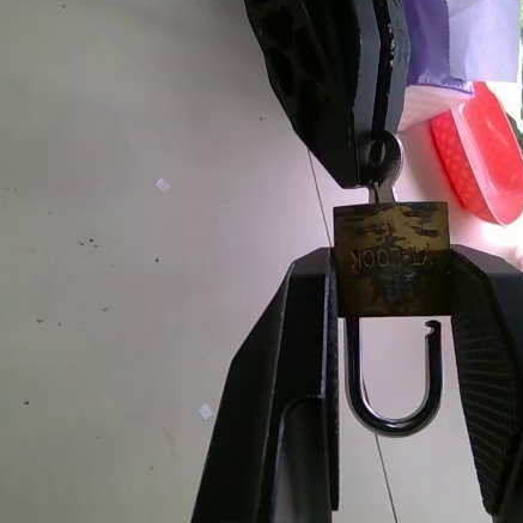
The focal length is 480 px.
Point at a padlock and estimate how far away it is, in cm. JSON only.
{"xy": [391, 247], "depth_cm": 9.4}
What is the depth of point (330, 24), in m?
0.090
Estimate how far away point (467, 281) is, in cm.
8.2
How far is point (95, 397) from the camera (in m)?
0.147
